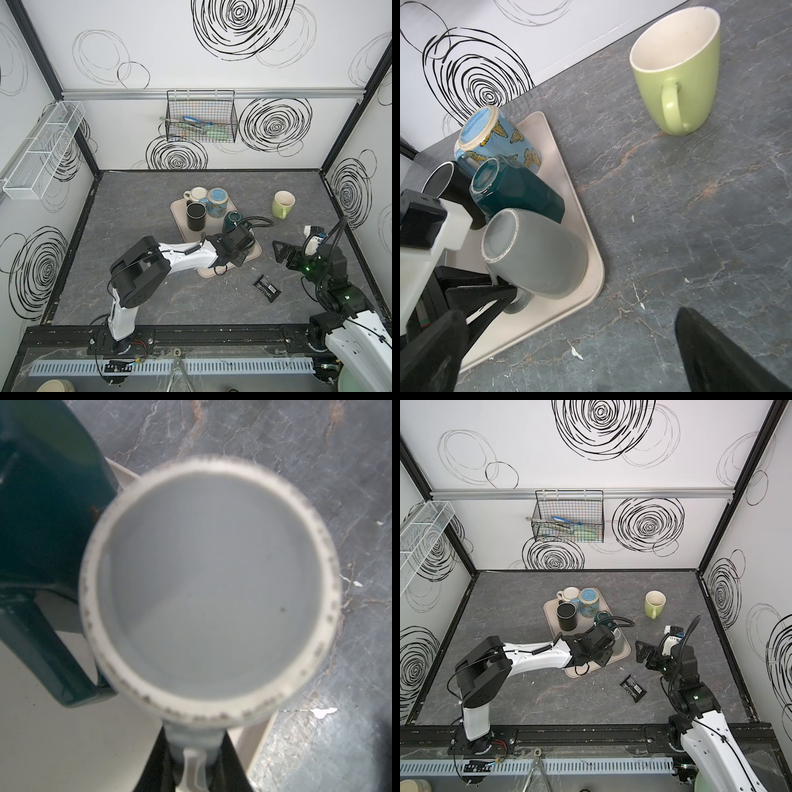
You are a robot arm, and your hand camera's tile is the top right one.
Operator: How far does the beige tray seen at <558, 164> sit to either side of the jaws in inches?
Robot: 0.6 inches to the left.
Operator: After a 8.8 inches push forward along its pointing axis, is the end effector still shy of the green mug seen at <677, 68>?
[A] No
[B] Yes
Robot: [A]
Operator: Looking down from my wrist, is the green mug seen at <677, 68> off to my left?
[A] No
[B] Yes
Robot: [A]
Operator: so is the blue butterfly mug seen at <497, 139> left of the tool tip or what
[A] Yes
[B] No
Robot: [A]
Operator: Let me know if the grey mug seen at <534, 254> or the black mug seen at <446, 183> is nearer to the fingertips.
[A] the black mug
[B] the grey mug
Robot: [B]
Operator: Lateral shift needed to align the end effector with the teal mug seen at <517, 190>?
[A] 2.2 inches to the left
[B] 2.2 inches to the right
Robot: [A]
